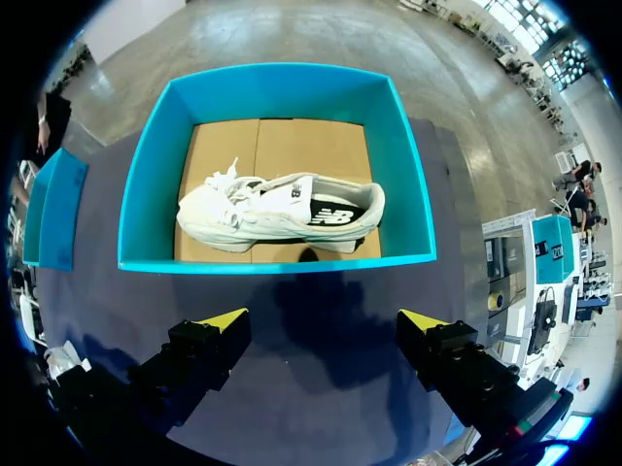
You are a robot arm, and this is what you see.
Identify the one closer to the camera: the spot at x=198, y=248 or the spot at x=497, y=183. the spot at x=198, y=248
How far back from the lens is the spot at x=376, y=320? 323 millimetres
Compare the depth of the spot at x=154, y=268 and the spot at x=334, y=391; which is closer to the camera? the spot at x=154, y=268
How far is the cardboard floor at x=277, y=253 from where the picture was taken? 307 millimetres
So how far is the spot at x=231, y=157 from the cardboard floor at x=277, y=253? 189 millimetres
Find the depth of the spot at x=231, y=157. 313 millimetres
